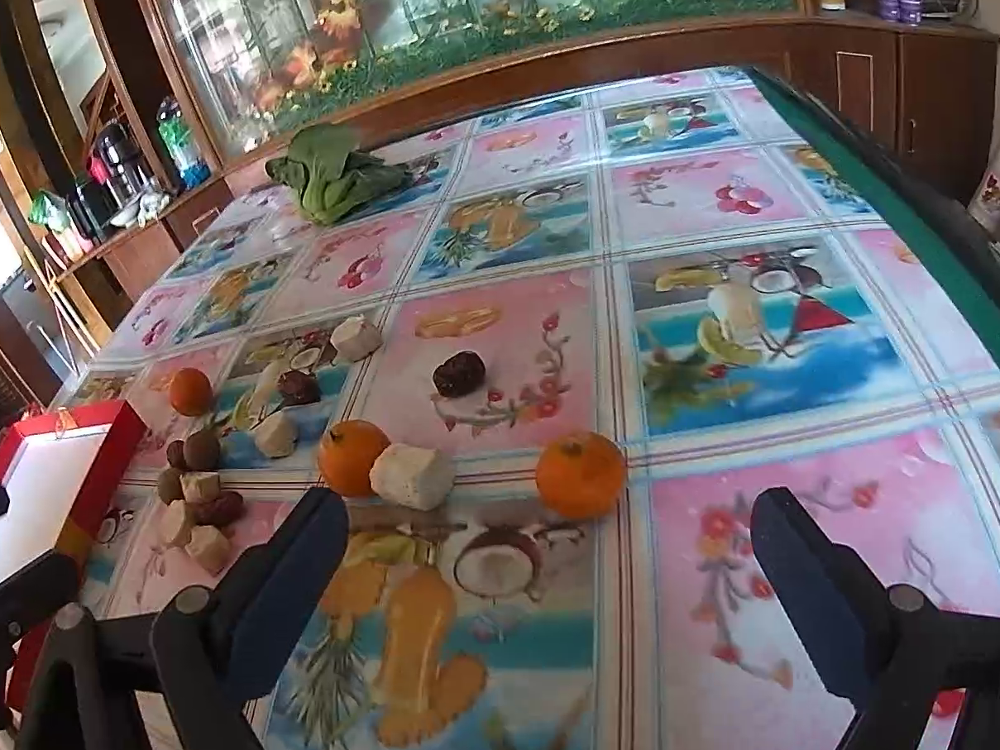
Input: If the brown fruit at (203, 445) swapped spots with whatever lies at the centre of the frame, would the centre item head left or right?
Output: Left
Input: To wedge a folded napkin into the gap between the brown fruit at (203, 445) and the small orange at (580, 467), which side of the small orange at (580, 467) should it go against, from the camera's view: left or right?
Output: Left
